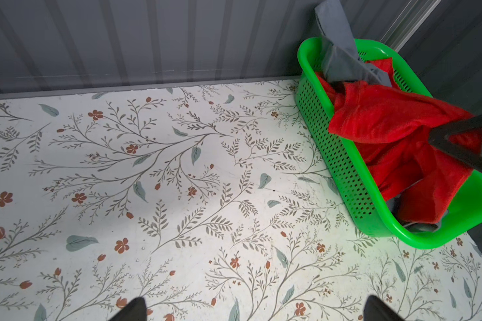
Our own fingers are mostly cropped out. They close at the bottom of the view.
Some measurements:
(1) Would the red cloth at [385, 117] remain out ahead of the end effector after it moves 50 cm forward?
1: No
2: Yes
Solution: 1
(2) Along the tool's up/down axis, how far is the red cloth at [385, 117] from the gripper's pointing line?
1: 3.5 cm down
2: 3.5 cm up
Solution: 2
(3) Tell me which way, left or right, the TCP should go for the red cloth at [385, 117].
1: left
2: right
Solution: 2
